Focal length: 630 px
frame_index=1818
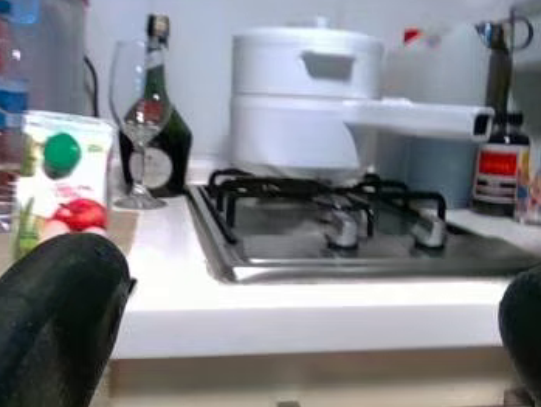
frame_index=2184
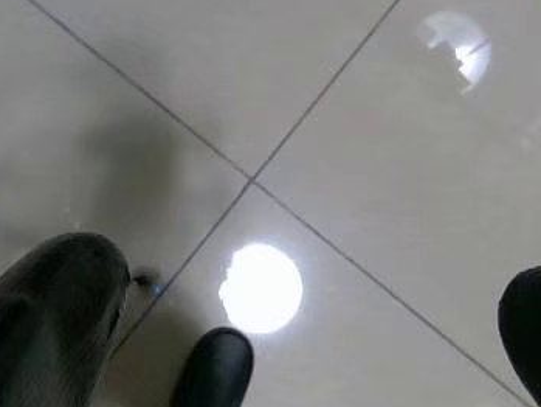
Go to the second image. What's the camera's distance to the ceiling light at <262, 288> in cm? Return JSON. {"estimate_cm": 65.9}
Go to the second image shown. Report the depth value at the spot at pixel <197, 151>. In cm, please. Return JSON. {"estimate_cm": 67.5}
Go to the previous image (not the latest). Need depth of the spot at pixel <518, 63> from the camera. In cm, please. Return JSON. {"estimate_cm": 92.8}
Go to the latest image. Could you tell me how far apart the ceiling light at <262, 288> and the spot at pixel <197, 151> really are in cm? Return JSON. {"estimate_cm": 16.2}
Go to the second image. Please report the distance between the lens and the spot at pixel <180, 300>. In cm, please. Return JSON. {"estimate_cm": 65.7}
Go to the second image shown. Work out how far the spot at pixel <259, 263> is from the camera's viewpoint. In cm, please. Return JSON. {"estimate_cm": 66.0}
